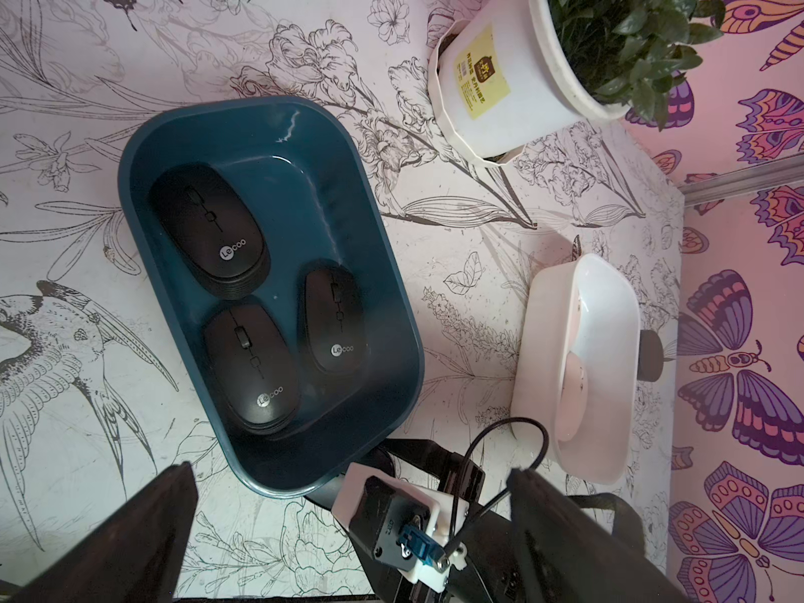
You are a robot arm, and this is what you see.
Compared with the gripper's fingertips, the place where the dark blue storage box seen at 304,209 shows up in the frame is higher.
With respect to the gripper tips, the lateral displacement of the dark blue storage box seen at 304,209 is 1.7 in to the left.
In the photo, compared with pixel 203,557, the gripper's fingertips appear higher.
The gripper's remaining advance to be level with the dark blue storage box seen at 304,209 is 9.7 in.
